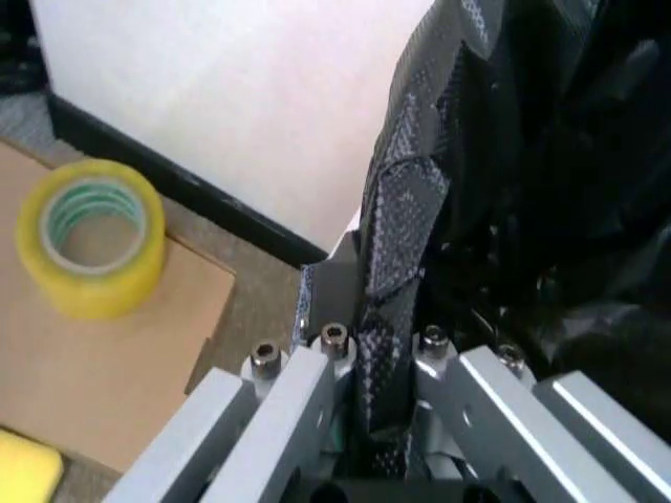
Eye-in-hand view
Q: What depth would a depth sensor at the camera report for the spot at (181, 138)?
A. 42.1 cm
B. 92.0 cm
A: A. 42.1 cm
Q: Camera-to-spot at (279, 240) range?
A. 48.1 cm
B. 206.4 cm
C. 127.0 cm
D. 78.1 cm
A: A. 48.1 cm
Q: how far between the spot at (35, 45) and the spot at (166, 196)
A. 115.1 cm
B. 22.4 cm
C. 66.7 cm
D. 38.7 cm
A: B. 22.4 cm
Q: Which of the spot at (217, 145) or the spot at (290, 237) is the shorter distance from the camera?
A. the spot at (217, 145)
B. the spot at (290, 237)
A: A. the spot at (217, 145)
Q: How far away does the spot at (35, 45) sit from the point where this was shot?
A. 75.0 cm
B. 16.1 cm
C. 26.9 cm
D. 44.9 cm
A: D. 44.9 cm
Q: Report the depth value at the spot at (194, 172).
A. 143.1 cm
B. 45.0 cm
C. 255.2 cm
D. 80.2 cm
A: B. 45.0 cm
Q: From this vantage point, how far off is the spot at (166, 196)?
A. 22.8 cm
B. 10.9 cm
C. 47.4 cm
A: C. 47.4 cm
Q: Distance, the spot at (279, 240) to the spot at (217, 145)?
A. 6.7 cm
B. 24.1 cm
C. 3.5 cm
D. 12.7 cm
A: D. 12.7 cm
